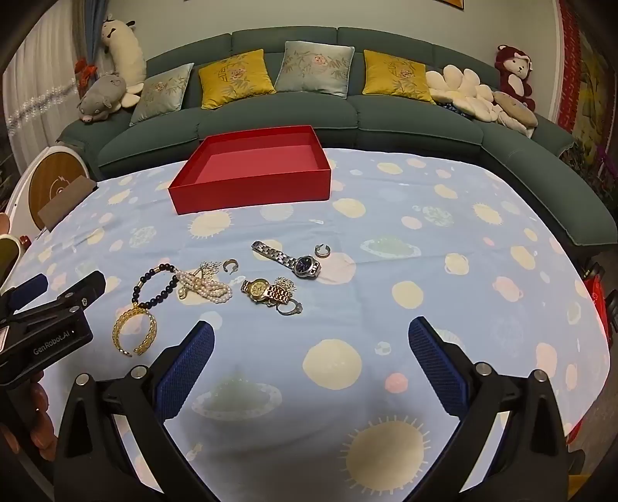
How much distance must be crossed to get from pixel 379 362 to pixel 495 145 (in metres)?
1.201

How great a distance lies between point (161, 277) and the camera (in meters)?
0.244

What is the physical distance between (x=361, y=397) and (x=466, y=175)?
501mm

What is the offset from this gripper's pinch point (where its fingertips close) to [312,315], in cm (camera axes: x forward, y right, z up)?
(8.4, 0.1, -2.3)

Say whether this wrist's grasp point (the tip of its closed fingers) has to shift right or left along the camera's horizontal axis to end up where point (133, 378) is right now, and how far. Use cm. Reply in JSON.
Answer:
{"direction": "left", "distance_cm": 6.2}

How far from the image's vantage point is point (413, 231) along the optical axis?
29.3 cm

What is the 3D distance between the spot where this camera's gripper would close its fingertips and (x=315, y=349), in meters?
0.076

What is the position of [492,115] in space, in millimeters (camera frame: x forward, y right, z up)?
(1021, 1206, 893)

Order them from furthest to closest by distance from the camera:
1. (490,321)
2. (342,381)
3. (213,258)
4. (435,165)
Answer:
(435,165)
(213,258)
(490,321)
(342,381)

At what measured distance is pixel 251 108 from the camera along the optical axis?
90.7cm

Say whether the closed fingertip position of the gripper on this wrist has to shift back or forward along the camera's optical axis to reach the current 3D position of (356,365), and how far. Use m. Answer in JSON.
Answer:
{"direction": "forward", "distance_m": 0.048}

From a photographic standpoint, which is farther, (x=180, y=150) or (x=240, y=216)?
(x=180, y=150)

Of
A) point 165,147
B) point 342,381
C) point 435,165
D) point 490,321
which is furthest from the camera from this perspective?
point 165,147

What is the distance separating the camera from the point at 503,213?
33.3 centimetres

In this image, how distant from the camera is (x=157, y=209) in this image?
0.347m

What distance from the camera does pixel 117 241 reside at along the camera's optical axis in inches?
11.49

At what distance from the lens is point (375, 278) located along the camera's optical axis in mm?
241

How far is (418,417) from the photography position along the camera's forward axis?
139 mm

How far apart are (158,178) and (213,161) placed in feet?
0.448

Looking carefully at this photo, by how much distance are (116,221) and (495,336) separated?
1.940ft

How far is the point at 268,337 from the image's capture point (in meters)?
0.197

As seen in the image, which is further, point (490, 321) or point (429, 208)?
point (429, 208)

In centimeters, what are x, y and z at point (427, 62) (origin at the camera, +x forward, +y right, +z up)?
(111.0, 82.1, 130.9)

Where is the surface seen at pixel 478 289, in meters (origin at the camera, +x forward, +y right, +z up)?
(0.224, 0.197, -0.045)

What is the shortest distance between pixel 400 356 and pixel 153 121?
146.9cm

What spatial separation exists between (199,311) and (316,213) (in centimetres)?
19.5

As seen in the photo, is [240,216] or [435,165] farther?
[435,165]
